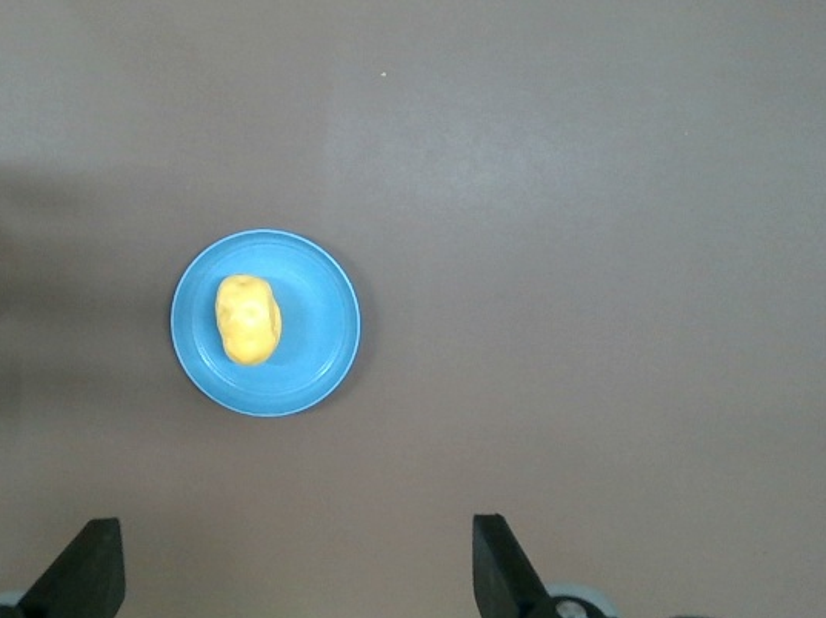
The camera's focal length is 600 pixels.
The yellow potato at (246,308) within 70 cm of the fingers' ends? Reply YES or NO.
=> YES.
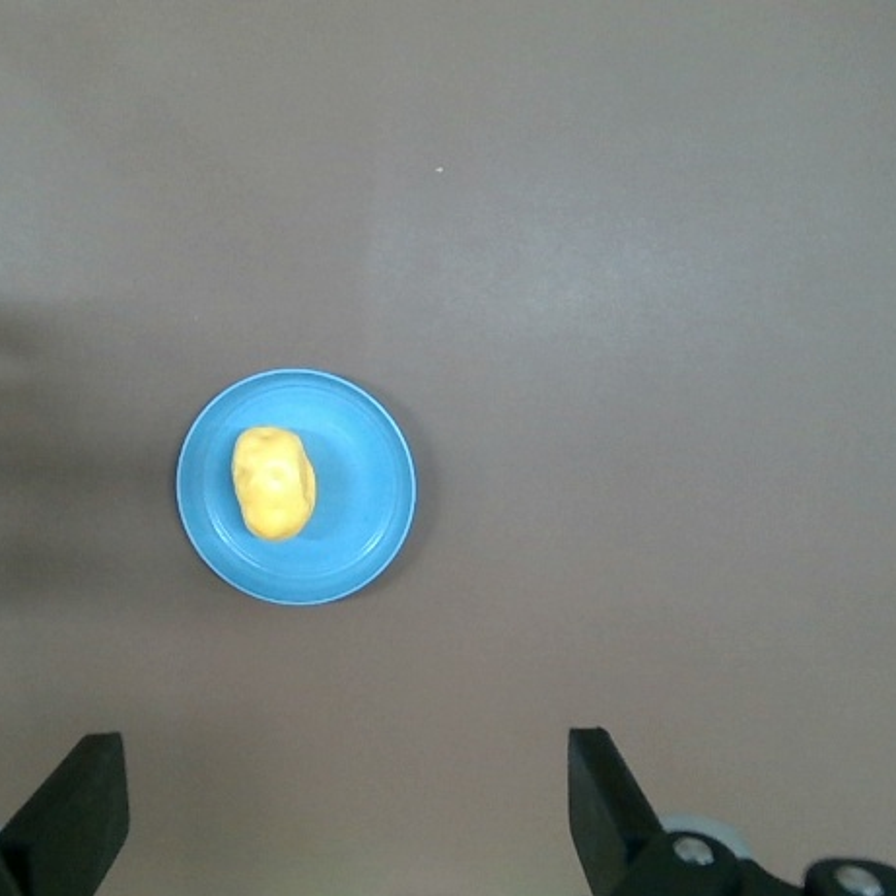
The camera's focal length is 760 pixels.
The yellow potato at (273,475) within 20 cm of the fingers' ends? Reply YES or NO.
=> NO.
